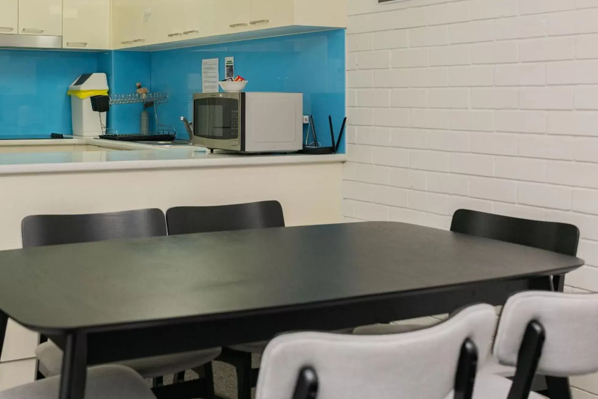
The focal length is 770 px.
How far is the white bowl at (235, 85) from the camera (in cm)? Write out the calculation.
Edge pixels: (218, 82), (248, 82)
Physical size ≈ 16.4 cm
Size in pixels = 248 - 218 = 30 px
Depth = focal length × physical size / size in pixels = 770 × 16.4 / 30 = 420.9 cm
